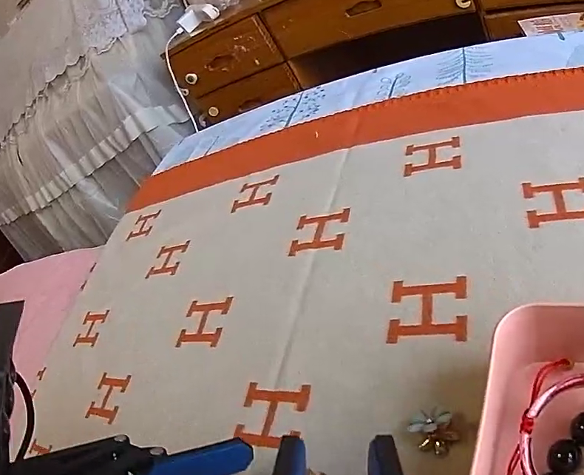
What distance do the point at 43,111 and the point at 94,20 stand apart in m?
0.437

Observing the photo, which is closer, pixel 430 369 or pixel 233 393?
pixel 430 369

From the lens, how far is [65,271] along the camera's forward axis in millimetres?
960

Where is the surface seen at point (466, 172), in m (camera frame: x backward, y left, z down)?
(-0.309, -0.124, -0.051)

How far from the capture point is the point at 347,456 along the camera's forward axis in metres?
0.202

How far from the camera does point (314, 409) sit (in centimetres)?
23.2

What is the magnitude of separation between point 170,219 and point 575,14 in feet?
2.554

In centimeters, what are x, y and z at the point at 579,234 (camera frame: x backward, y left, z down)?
(-22.3, -16.4, -0.9)

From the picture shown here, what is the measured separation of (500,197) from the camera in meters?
0.274

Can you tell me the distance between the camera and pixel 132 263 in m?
0.479

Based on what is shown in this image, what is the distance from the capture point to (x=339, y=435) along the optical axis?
0.213 metres

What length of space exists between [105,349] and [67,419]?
75 mm

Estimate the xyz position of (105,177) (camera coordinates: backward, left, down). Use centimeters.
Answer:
(-154.5, 67.6, -24.1)

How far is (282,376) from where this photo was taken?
26.0 cm

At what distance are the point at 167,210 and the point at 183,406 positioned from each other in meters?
0.288

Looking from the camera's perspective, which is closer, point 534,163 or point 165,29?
point 534,163

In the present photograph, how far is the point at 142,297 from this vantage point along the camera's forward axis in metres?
0.415

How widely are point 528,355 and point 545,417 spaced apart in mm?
29

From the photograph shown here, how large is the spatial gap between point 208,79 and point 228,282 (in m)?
1.015

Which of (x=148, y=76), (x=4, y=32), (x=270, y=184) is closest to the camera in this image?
(x=270, y=184)

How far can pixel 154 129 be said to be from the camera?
52.58 inches

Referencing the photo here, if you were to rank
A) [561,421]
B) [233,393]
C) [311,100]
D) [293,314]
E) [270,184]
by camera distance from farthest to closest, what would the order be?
[311,100] → [270,184] → [293,314] → [233,393] → [561,421]

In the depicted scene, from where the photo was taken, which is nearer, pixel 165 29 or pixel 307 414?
pixel 307 414
